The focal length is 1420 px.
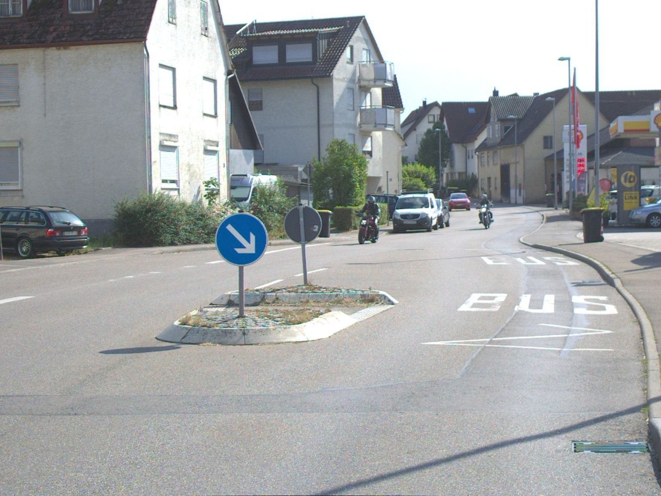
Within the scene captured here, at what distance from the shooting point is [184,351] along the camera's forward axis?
585 inches

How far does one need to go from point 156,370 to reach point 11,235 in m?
29.3

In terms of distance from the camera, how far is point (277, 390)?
11.8 meters

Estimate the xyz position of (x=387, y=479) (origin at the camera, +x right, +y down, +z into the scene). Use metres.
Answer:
(0.33, 1.32, 8.14)

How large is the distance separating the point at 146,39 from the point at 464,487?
39.4 m

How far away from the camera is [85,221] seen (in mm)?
41033

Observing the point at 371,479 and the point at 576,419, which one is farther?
the point at 576,419

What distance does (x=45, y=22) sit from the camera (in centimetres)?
4737

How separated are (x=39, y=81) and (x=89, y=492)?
4074 centimetres

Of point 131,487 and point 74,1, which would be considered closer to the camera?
point 131,487

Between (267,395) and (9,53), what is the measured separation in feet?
124

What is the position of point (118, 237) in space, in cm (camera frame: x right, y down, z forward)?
(-699, -36, 4657)

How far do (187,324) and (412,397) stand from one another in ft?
22.8

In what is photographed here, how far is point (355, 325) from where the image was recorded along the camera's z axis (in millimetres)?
17326

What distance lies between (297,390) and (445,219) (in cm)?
5387

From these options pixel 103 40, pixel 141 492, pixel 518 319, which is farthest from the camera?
pixel 103 40

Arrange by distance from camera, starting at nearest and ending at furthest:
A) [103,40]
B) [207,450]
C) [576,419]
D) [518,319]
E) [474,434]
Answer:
[207,450], [474,434], [576,419], [518,319], [103,40]

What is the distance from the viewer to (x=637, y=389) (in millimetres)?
11987

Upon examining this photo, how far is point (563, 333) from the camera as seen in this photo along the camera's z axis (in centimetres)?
1710

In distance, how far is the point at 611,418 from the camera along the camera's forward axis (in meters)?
10.5

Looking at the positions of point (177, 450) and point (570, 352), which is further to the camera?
point (570, 352)

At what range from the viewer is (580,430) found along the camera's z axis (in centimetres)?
994

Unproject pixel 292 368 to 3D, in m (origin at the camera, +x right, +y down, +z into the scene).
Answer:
(-0.36, 1.13, 13.29)
